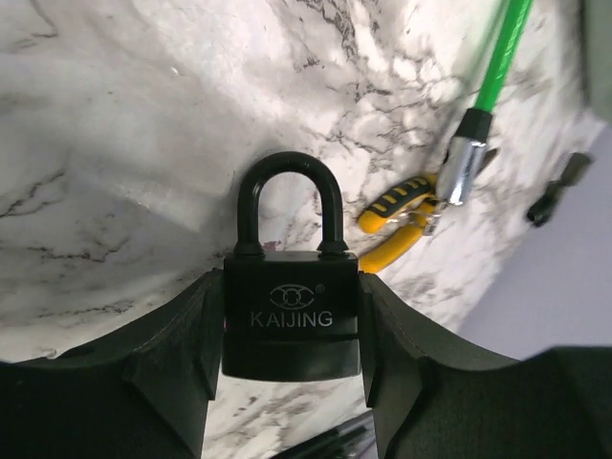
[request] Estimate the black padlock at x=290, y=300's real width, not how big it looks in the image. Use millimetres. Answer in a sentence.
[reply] It measures about 49 millimetres.
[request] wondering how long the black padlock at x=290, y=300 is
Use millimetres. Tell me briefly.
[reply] Probably 86 millimetres.
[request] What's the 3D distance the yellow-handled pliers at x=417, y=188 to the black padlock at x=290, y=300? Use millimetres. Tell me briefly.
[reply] Looks like 133 millimetres.
